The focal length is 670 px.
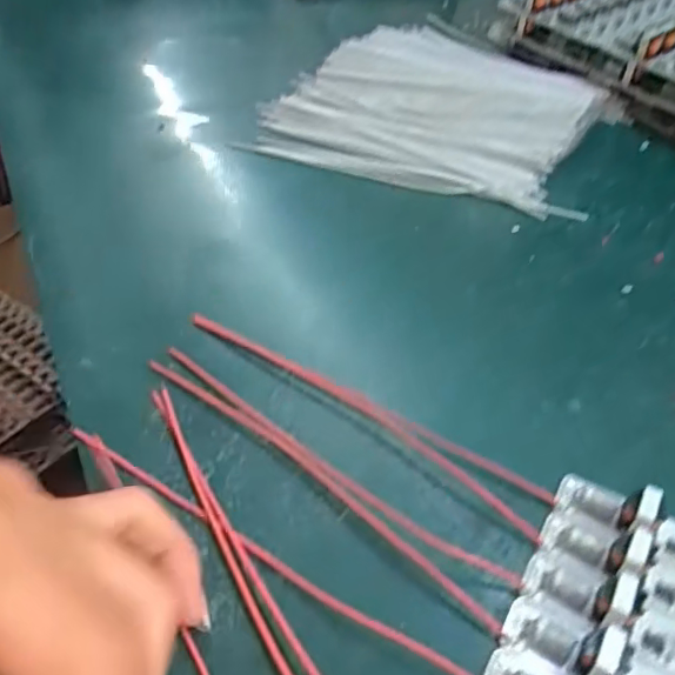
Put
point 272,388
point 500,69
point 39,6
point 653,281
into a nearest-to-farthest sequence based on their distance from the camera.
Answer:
point 272,388 < point 653,281 < point 500,69 < point 39,6

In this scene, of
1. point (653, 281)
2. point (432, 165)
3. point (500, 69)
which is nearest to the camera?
point (653, 281)

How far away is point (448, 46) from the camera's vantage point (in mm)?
369

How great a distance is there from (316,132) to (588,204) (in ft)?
0.444

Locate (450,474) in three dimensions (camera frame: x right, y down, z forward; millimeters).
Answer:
(35, 42, 205)

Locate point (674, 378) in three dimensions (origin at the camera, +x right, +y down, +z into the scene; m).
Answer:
(0.117, 0.014, 0.232)

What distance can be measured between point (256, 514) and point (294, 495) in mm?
13

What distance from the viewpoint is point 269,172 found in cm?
32.6

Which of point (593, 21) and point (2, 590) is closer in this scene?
point (2, 590)

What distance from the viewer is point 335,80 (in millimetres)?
352

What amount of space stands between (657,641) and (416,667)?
0.203 feet

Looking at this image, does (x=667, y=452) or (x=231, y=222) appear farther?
(x=231, y=222)

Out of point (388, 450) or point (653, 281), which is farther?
point (653, 281)

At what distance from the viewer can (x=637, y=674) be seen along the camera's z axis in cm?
16.5

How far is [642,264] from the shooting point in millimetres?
271

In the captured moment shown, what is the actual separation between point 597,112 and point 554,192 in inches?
2.63

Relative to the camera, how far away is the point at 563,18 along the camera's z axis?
0.348m

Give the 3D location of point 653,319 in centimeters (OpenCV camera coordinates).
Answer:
(11.8, -0.7, 25.1)

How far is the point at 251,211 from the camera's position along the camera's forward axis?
13.36 inches

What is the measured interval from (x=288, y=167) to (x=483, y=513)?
19.4 centimetres

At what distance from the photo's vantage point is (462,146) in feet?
1.041

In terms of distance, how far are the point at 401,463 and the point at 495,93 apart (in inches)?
8.29

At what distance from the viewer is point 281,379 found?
230 mm
